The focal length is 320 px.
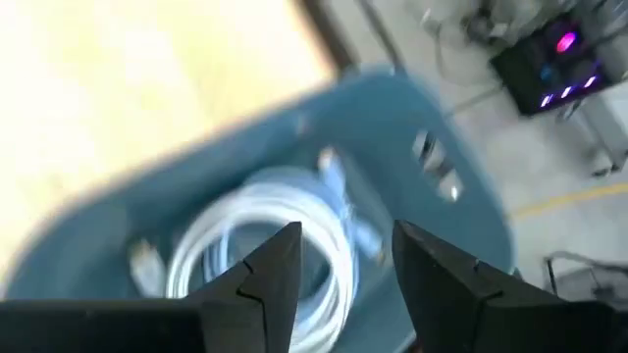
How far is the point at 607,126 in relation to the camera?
2.26 metres

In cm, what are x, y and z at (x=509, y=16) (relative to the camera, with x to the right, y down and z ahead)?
(140.0, -116.8, 225.7)

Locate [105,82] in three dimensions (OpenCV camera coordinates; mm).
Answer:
(-170, -78, 255)

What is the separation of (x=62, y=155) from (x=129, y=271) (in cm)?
9.9

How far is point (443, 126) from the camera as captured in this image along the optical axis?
243 mm

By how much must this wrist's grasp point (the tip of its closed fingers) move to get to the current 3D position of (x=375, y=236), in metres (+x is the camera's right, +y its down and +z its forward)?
(0.049, 0.040, 0.207)

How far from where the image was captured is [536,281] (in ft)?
5.82

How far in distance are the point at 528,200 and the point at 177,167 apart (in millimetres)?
2246

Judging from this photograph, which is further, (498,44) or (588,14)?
(498,44)

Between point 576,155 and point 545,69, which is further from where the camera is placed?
point 576,155

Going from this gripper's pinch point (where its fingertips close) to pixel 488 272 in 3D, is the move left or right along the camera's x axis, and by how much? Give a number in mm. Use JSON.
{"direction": "right", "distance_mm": 26}

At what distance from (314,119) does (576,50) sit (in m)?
2.23

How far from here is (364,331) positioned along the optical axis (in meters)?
0.25

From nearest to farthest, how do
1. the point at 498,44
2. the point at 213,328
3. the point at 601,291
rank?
1. the point at 213,328
2. the point at 601,291
3. the point at 498,44

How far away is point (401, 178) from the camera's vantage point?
29.8 cm

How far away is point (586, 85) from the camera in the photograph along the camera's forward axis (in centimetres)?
181.6

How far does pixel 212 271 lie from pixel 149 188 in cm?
9.9

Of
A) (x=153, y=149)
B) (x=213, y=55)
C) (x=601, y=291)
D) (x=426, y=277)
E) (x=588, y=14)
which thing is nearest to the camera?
(x=426, y=277)

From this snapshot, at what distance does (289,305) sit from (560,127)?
2.90 meters

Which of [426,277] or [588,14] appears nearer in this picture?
[426,277]

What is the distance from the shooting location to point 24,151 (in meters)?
0.22

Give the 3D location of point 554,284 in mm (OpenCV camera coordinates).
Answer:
(1311, 583, 1716)

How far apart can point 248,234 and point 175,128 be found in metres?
0.11

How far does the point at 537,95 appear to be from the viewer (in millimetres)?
2017

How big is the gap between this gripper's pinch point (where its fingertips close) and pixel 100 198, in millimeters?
105

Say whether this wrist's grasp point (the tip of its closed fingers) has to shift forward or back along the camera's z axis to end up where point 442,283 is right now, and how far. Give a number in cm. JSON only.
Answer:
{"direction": "back", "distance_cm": 3.7}

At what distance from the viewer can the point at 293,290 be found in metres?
0.09
